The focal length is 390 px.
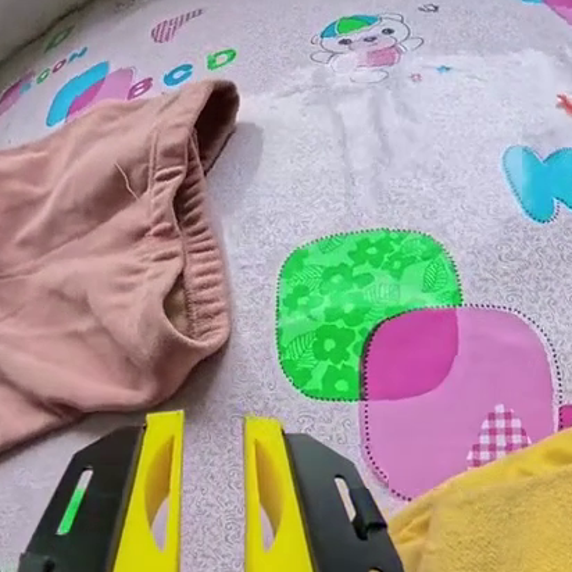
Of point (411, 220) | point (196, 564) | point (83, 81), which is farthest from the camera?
point (83, 81)

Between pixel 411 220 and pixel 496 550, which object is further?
pixel 411 220

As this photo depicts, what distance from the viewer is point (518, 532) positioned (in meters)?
0.247

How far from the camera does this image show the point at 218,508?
0.390 metres

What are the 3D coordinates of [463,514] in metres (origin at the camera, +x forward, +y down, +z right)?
(0.258, 0.164, 0.147)

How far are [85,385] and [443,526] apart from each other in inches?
18.12

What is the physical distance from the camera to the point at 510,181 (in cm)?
47.6

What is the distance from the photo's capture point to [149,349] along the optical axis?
1.416 feet

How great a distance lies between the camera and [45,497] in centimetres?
45.1

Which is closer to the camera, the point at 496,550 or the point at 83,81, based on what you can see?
the point at 496,550

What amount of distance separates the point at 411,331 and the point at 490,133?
0.318 m

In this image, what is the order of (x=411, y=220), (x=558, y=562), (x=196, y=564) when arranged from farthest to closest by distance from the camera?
(x=411, y=220)
(x=196, y=564)
(x=558, y=562)

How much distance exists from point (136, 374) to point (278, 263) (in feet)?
0.748

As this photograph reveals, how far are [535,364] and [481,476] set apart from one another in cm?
14.7

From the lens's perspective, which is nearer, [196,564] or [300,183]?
[196,564]

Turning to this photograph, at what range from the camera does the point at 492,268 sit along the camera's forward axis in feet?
1.420

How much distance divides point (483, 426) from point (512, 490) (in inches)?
3.76

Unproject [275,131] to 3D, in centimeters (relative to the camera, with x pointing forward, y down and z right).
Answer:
(62.1, -24.5, -1.0)

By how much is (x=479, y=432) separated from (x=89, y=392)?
1.556 ft

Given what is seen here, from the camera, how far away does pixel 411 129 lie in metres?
0.550

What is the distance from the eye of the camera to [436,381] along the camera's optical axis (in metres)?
0.395

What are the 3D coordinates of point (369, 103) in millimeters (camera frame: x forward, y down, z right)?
(594, -284, 132)

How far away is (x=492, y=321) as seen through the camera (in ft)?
1.336
